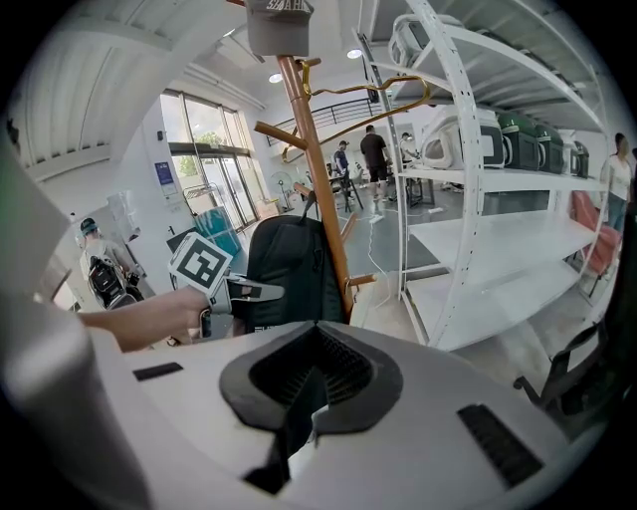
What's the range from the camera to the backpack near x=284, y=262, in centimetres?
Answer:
around 28.1 centimetres
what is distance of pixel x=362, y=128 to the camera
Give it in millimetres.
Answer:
around 3992 millimetres
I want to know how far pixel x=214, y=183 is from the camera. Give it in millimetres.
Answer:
around 3178 millimetres
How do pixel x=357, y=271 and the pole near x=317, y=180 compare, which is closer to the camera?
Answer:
the pole near x=317, y=180
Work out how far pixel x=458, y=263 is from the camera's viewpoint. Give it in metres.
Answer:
around 0.376 metres
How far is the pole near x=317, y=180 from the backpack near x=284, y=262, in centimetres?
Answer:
around 16.7 centimetres
